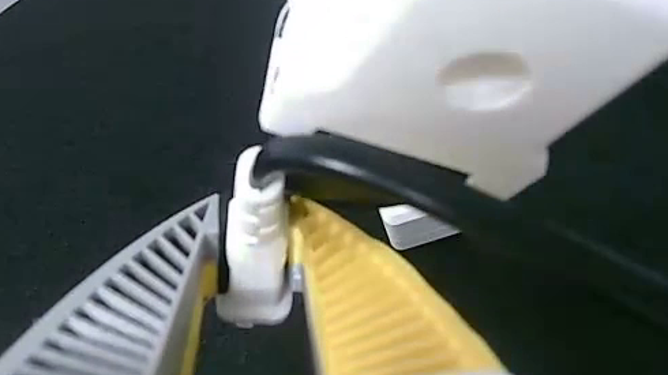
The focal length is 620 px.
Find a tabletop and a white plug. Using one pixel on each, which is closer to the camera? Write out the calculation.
Tabletop: pixel (52, 138), depth ≈ 33.5 cm
White plug: pixel (252, 278), depth ≈ 11.9 cm
Compare the depths: 11.9 < 33.5
Answer: white plug
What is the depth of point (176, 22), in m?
0.385
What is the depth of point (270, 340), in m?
0.218
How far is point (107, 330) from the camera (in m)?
0.087
